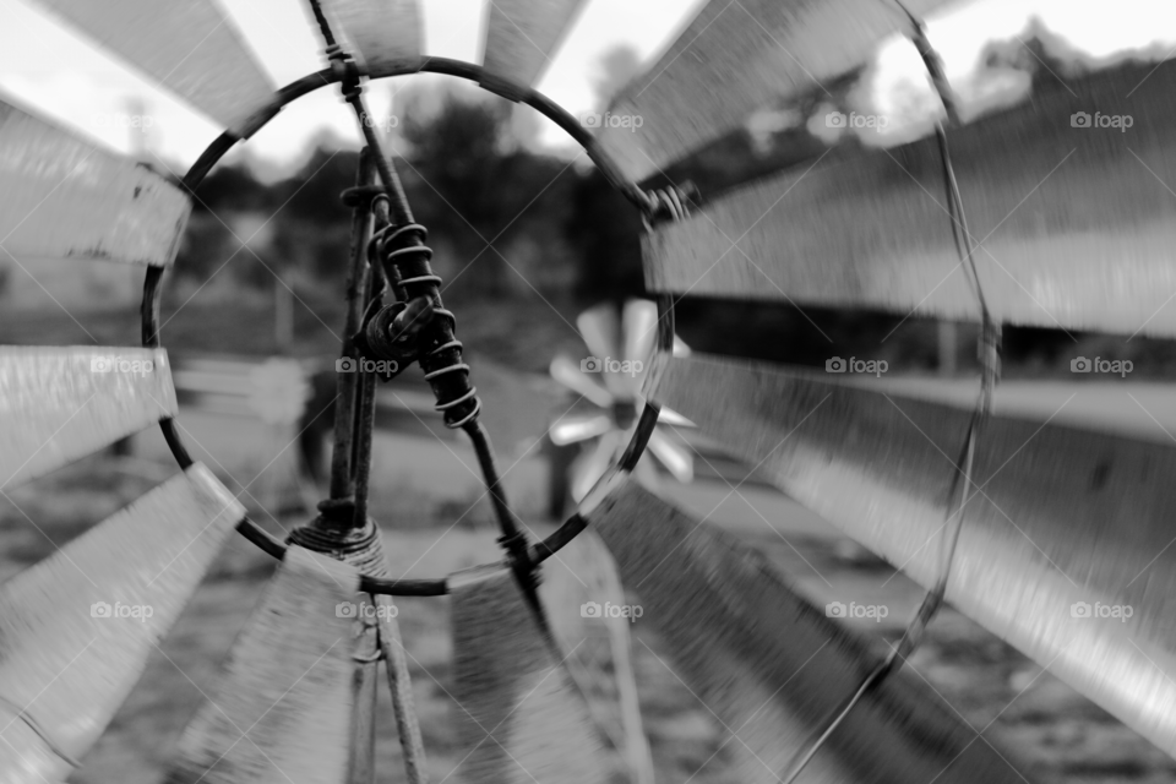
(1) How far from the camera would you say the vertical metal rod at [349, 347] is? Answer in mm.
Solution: About 389mm from the camera.
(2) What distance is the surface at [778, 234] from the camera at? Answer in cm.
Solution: 37.1cm, roughly.
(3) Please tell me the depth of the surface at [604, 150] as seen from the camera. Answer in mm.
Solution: The surface at [604, 150] sits about 368mm away.
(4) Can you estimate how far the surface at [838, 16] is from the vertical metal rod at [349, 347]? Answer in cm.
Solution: It comes to 22.2cm.
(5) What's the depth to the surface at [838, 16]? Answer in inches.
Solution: About 14.0in.
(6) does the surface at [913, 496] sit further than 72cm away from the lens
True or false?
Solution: false
